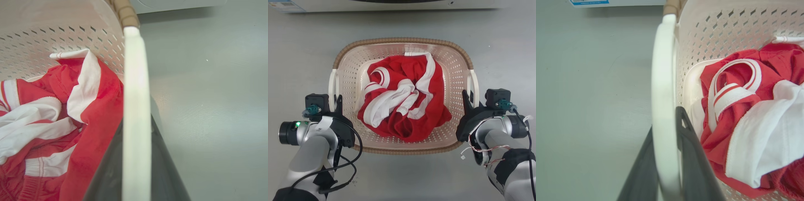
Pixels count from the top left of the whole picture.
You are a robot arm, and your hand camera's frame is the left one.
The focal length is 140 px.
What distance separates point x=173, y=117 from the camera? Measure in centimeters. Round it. 19 centimeters
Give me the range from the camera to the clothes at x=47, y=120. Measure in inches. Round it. 6 inches
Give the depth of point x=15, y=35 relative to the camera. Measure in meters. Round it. 0.19 meters
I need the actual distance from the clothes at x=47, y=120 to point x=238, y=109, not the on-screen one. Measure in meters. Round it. 0.24 meters
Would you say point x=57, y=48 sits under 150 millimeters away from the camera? No
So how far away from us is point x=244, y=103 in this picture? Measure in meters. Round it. 0.17 meters
